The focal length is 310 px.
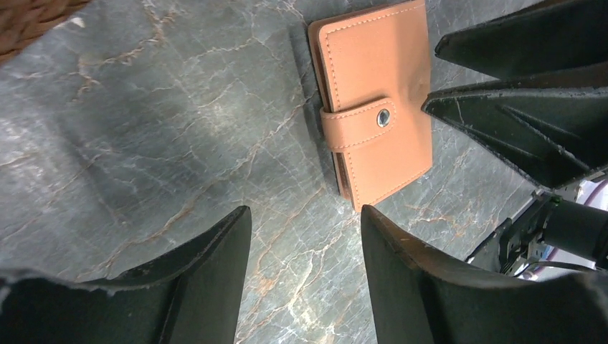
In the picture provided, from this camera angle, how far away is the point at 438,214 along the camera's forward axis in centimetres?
26.9

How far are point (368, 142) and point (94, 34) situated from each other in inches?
5.04

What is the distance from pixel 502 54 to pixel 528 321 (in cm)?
18.6

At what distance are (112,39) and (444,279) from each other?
0.132m

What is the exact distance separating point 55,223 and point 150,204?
0.109 feet

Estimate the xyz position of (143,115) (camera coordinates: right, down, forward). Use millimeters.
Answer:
(-67, -23, 125)

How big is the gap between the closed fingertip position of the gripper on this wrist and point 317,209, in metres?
0.041

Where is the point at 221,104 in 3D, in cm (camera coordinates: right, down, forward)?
(-4.0, -3.1, 14.1)

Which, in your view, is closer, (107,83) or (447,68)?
(107,83)

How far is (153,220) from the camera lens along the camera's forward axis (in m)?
0.138

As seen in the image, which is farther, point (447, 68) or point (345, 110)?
point (447, 68)

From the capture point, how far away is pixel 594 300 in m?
0.032

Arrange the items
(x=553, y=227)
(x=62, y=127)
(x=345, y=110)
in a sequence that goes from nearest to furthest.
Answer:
(x=62, y=127) → (x=345, y=110) → (x=553, y=227)

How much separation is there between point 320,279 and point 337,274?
0.57 inches

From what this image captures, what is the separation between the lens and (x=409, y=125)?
183 millimetres

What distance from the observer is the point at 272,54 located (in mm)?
148

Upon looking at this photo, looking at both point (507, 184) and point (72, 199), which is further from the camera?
point (507, 184)

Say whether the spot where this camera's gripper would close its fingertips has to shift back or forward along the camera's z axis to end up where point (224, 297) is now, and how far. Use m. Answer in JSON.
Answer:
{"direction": "back", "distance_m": 0.048}

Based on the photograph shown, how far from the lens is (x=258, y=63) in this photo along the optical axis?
14.6 cm

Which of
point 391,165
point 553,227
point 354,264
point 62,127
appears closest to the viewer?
point 62,127

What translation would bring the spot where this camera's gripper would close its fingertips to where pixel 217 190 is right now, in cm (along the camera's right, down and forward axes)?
(-4.2, -1.0, 0.1)

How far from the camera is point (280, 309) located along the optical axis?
0.195 meters

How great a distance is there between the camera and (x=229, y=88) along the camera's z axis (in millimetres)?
141

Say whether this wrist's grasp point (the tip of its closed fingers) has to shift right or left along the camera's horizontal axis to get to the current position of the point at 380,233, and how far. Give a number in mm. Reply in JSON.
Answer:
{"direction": "right", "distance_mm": 26}

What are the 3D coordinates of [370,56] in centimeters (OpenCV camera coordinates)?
(3.1, -5.8, 15.4)

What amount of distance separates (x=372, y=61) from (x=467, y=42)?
69 millimetres

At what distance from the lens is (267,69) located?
0.149 metres
